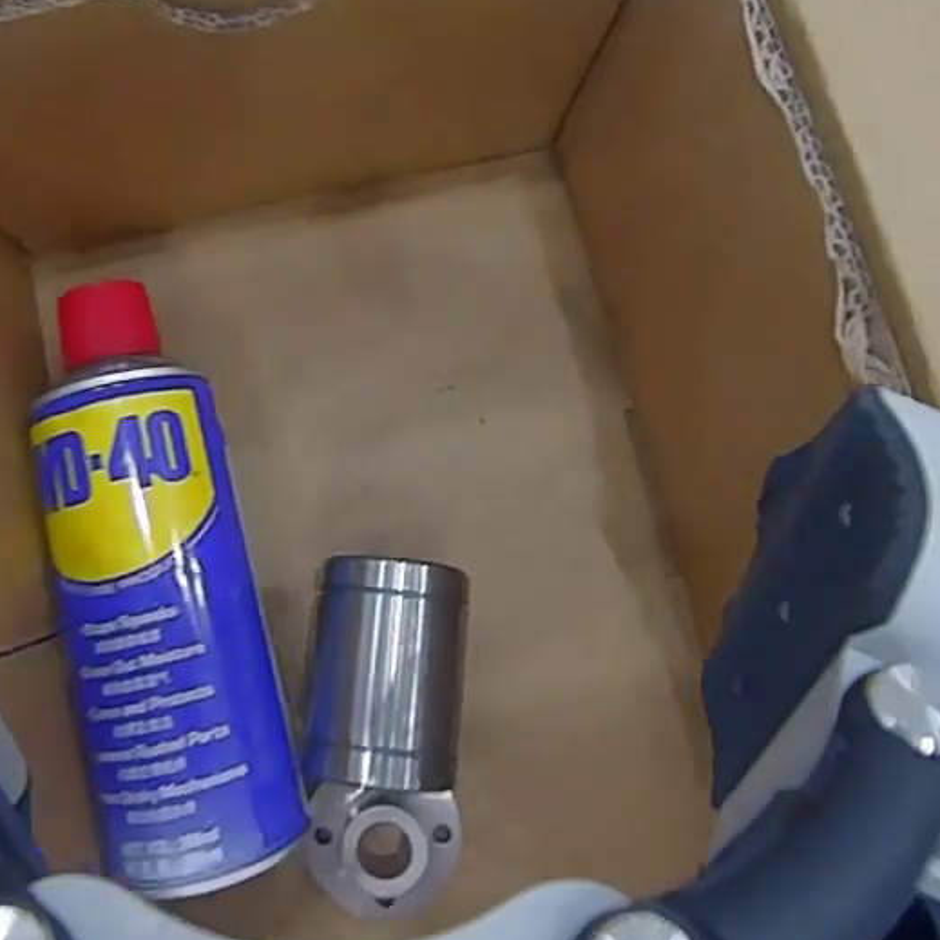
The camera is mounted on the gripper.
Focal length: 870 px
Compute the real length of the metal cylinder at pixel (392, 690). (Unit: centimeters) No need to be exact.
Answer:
about 12 centimeters
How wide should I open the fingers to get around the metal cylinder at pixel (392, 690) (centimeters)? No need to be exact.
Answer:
about 5 centimeters
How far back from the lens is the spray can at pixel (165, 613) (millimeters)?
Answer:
about 262 millimeters
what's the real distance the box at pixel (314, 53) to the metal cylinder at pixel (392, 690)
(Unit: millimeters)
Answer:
about 195 millimeters
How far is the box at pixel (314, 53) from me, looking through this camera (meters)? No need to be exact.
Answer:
about 0.25 meters
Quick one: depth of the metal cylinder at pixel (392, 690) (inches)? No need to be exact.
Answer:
about 11 inches
